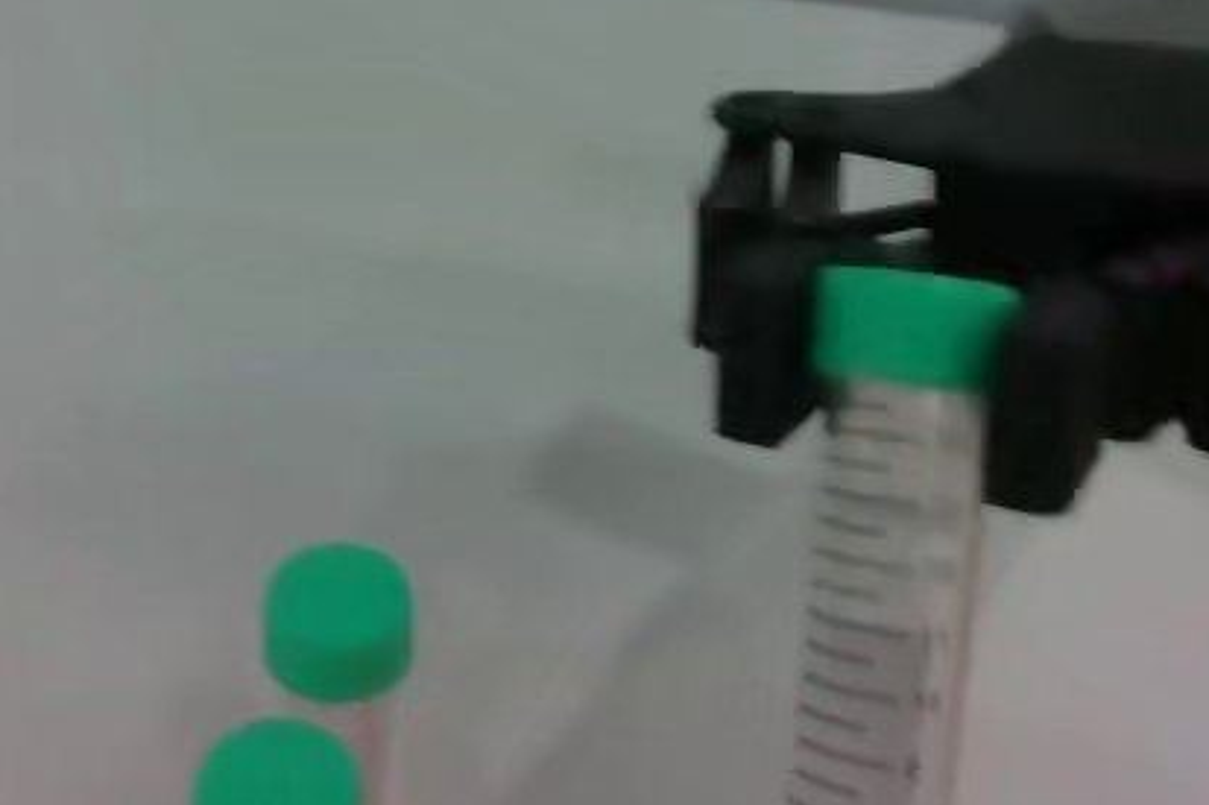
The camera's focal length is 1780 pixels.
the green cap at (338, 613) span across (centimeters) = 2.0
